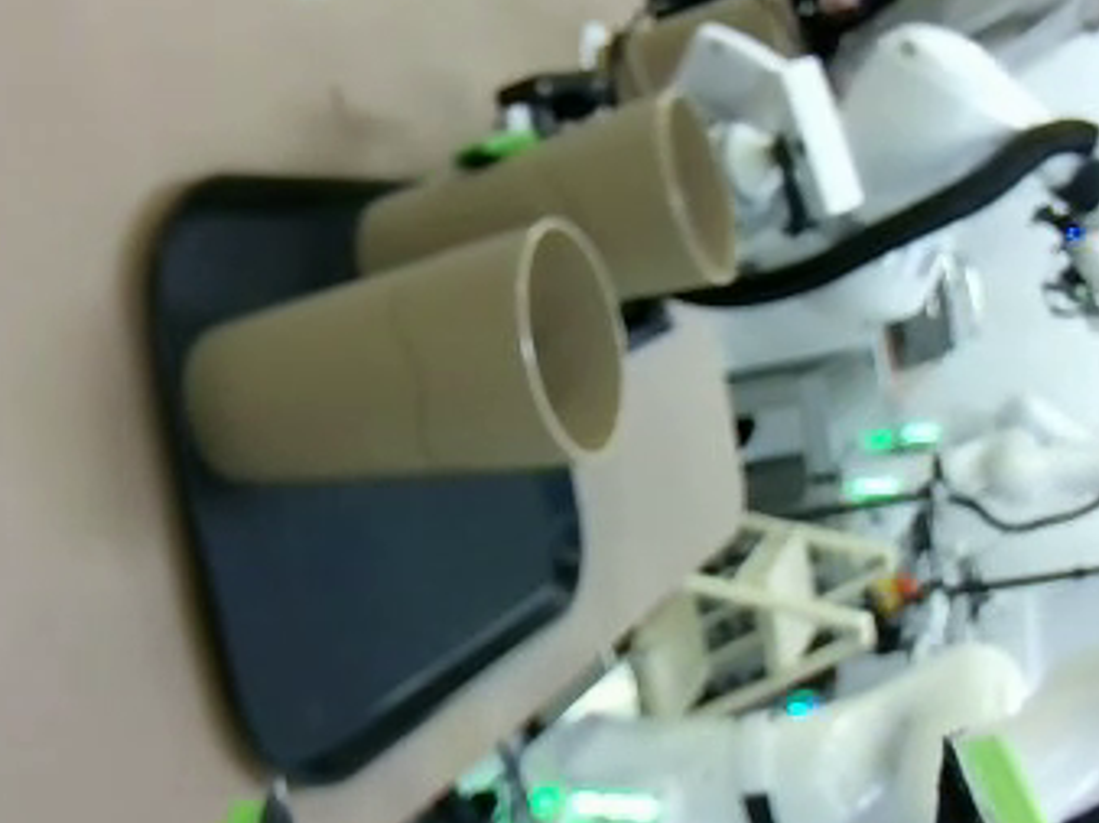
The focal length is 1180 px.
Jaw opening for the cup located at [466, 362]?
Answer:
around 7.3 centimeters
